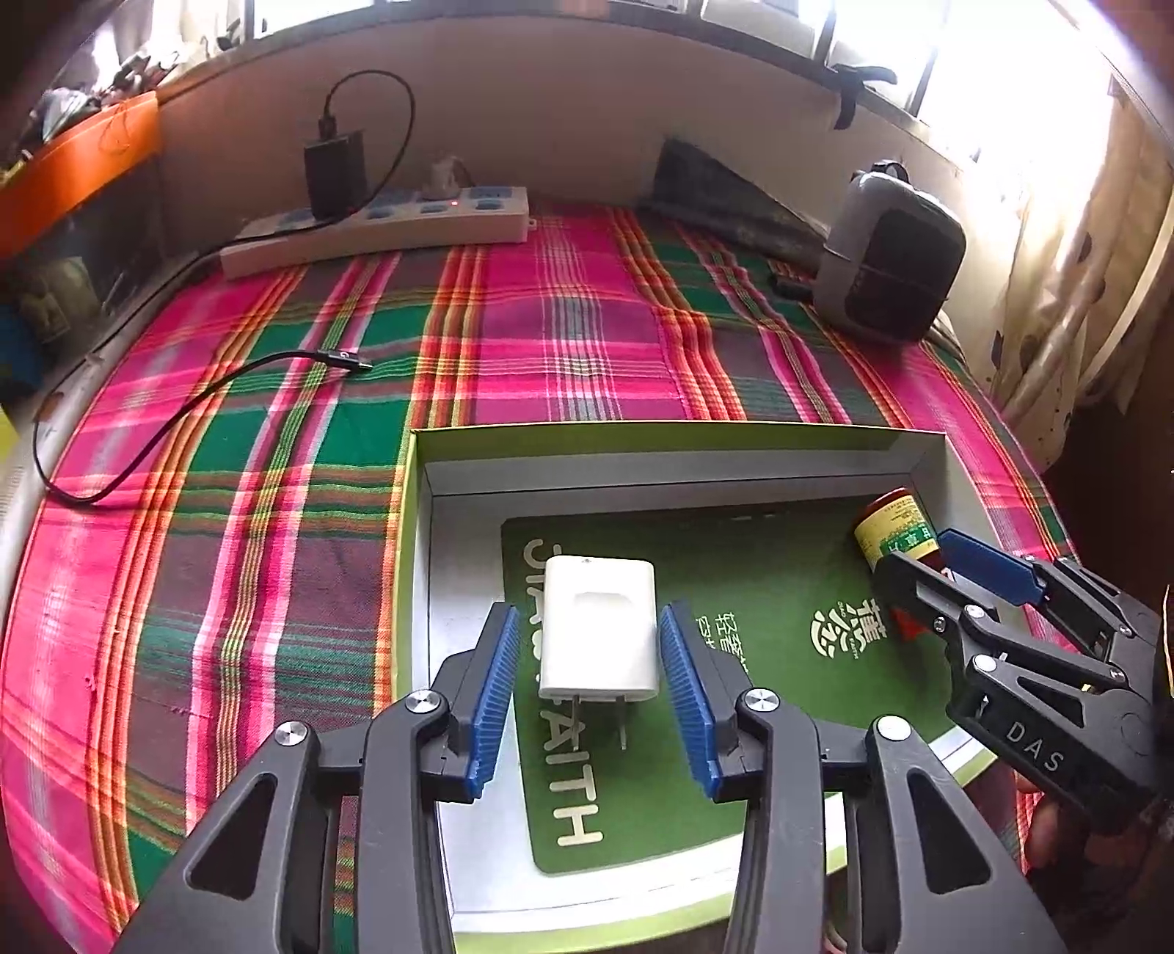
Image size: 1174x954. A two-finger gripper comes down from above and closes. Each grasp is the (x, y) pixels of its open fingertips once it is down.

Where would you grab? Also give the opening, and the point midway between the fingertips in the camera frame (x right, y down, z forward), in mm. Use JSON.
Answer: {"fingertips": [[312, 402], [343, 336]], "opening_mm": 52, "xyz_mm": [-127, -65, 190]}

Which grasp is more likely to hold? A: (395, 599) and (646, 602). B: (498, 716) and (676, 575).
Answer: B

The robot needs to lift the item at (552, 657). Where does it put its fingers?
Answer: [[504, 638], [668, 646]]

